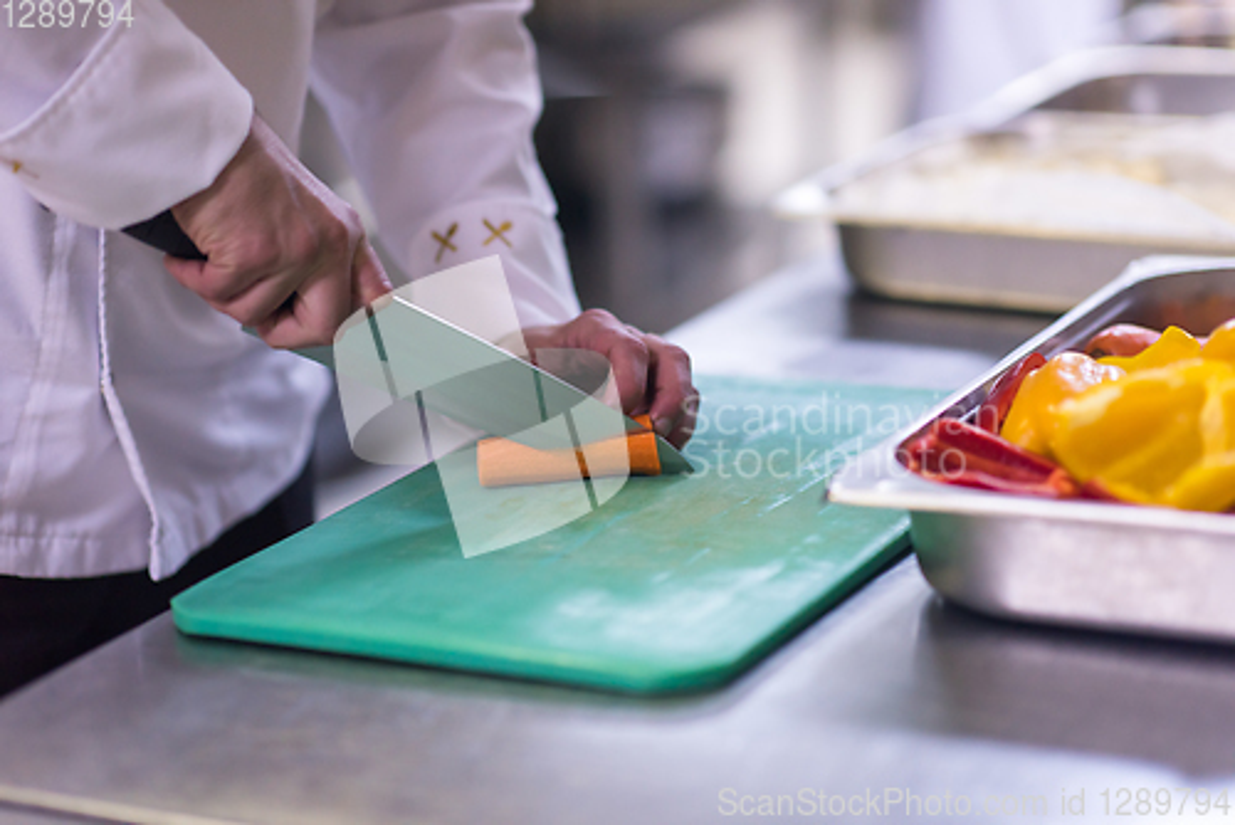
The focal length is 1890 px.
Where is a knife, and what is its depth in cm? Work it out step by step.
Pixel: (450, 371)
Endpoints: (129, 233), (692, 470)
Apparent size = √((692 - 129)² + (470 - 233)²) = 611 px
True size ≈ 31.6 cm
Depth = focal length · true size / apparent size = 1890 · 31.6 / 611 = 97.7 cm
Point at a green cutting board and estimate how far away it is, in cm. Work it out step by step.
Pixel: (603, 564)
Endpoints: (188, 631), (892, 512)
Apparent size = √((892 - 188)² + (631 - 512)²) = 714 px
True size ≈ 34.2 cm
Depth = focal length · true size / apparent size = 1890 · 34.2 / 714 = 90.5 cm
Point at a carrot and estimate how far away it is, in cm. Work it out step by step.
Pixel: (566, 460)
Endpoints: (477, 468), (655, 453)
Apparent size = √((655 - 477)² + (468 - 453)²) = 179 px
True size ≈ 9.6 cm
Depth = focal length · true size / apparent size = 1890 · 9.6 / 179 = 101.4 cm
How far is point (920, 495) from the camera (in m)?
0.803
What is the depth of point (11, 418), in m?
1.043
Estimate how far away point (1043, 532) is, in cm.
79.3
